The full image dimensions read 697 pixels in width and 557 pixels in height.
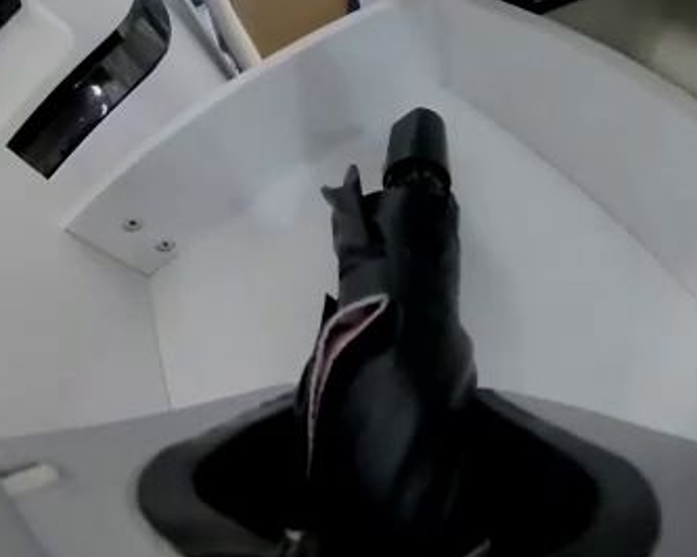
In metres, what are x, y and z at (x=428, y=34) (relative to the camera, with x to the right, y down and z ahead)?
(0.052, -0.172, 0.178)

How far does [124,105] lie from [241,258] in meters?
0.48

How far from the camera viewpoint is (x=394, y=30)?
174mm

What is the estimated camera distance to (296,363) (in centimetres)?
18.3

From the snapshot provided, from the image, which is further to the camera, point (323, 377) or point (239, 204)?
point (239, 204)

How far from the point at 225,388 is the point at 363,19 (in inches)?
9.93

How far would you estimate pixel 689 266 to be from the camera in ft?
0.35

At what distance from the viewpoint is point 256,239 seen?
0.731 feet

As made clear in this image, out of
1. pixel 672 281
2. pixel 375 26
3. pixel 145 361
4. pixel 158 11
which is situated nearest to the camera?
pixel 672 281

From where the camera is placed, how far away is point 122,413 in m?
0.17

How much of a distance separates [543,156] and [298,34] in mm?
281

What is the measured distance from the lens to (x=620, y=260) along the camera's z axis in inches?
5.25

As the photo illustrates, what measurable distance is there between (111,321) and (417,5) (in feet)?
0.98

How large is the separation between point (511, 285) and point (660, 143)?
100mm

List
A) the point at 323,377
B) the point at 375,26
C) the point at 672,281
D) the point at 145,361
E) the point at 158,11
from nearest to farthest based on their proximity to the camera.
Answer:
the point at 323,377
the point at 672,281
the point at 375,26
the point at 145,361
the point at 158,11

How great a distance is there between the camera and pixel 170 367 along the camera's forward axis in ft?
0.70

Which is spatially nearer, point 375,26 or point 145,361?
point 375,26

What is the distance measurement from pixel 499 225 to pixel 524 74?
0.09 meters

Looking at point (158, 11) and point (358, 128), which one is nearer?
point (358, 128)

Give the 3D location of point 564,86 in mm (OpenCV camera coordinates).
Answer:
(107, -95, 117)

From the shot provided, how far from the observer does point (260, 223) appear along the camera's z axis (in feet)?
0.74

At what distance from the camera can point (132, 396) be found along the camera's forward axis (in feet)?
0.60

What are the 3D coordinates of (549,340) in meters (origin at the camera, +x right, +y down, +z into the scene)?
(0.099, 0.034, 0.139)
